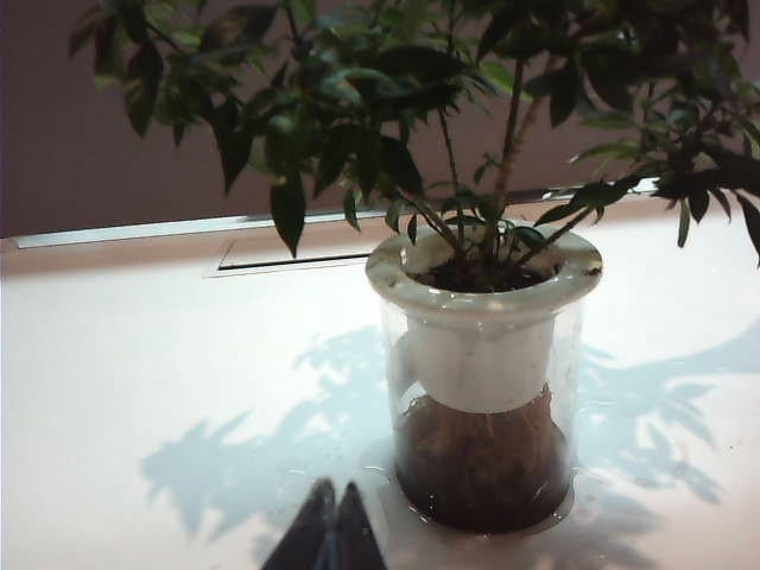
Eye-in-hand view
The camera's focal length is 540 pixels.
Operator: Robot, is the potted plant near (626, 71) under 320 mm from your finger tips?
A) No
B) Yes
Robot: B) Yes
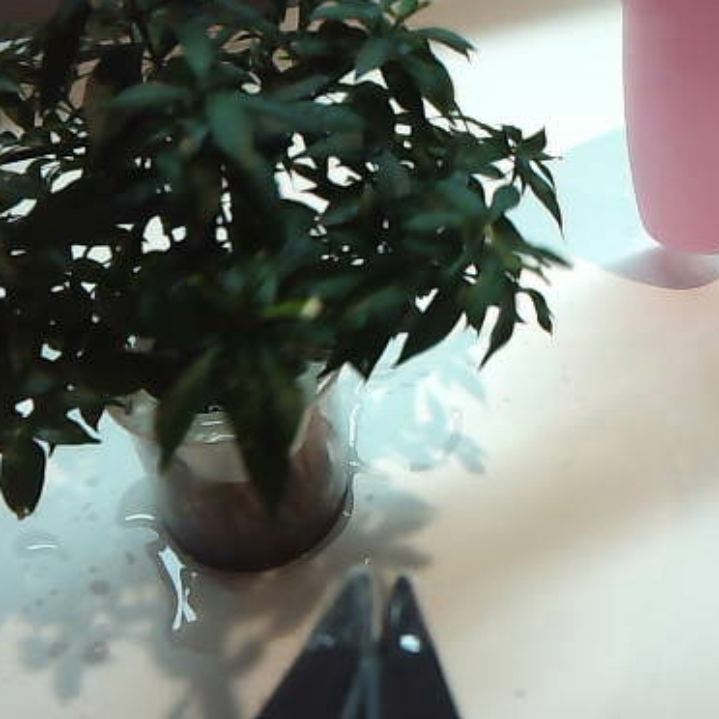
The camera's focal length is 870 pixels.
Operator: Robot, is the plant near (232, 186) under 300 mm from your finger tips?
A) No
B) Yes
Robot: B) Yes
